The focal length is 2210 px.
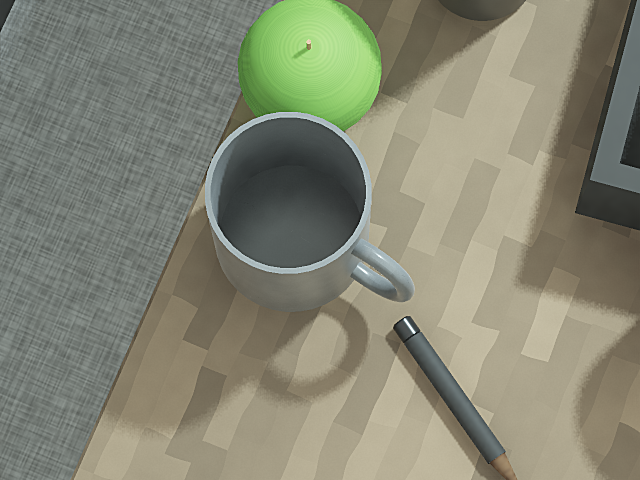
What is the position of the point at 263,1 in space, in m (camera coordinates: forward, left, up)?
(2.072, 0.053, 0.224)

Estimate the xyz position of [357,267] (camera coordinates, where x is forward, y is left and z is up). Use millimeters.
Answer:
(1209, -21, -15)

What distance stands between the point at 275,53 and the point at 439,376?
0.198 metres

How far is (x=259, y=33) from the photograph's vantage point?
1.205m

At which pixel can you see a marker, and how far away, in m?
(454, 396), 1.211 m

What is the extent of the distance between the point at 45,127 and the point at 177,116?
4.83 inches

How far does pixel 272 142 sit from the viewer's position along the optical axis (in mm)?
1197

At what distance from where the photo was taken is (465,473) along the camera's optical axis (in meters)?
1.214

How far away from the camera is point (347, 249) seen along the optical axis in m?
1.137

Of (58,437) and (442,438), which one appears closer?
(442,438)

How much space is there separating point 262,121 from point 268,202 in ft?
0.329

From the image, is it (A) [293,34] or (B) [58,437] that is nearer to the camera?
(A) [293,34]

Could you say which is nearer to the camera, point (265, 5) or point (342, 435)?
point (342, 435)

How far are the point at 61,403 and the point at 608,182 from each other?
0.919 meters

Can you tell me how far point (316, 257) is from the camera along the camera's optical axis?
123.7 centimetres

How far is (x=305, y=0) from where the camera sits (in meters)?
1.211

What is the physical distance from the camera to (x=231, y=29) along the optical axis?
206.6cm

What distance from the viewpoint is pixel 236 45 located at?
2062 mm
